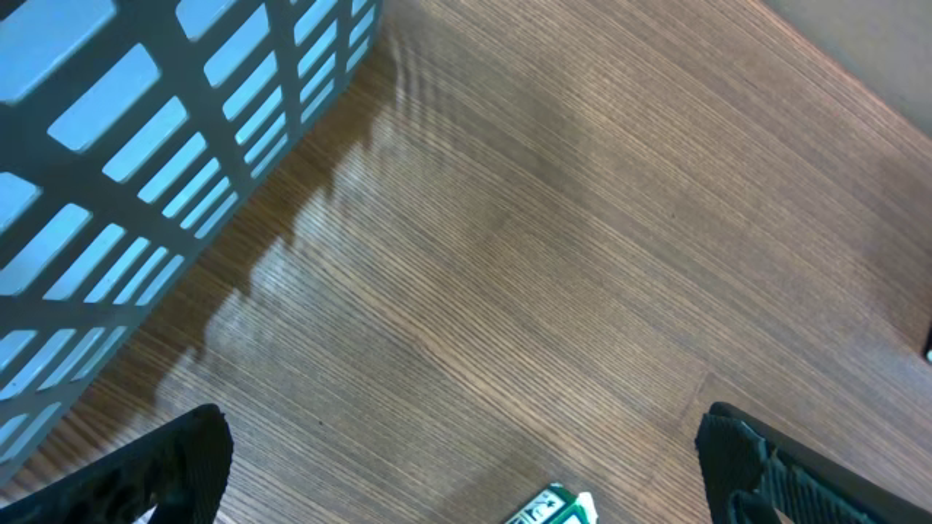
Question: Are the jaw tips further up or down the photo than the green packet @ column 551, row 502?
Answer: The jaw tips are further up in the photo.

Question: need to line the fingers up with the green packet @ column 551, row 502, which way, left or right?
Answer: It's right for the green packet @ column 551, row 502.

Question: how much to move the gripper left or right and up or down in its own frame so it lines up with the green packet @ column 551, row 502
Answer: Move 4.5 cm right and 15.0 cm down.

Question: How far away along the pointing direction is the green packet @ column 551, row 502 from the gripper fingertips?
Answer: 9.6 cm more.

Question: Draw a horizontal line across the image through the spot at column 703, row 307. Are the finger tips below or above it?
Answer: The finger tips appear below the spot at column 703, row 307 in the image.

